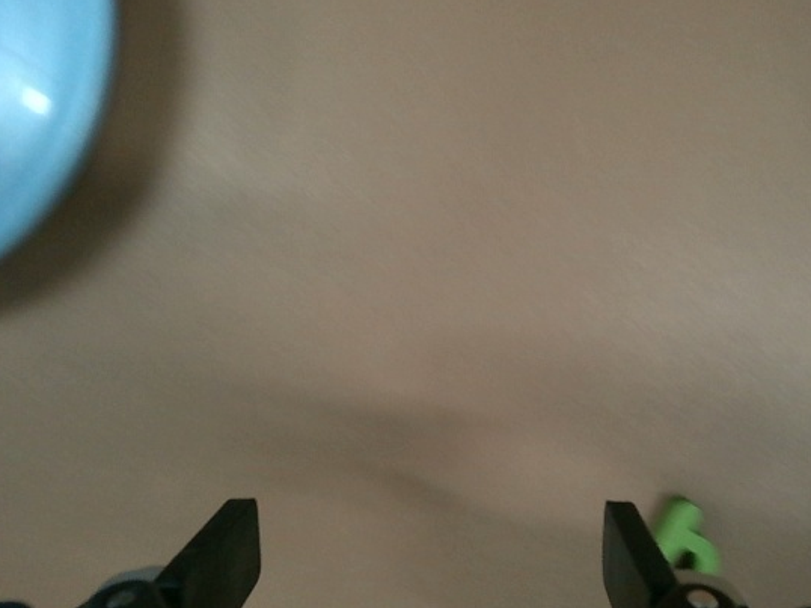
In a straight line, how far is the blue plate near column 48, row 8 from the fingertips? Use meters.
0.209 m

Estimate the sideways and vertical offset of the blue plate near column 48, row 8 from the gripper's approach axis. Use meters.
0.128 m left; 0.160 m up

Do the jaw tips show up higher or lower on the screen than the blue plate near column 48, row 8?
lower

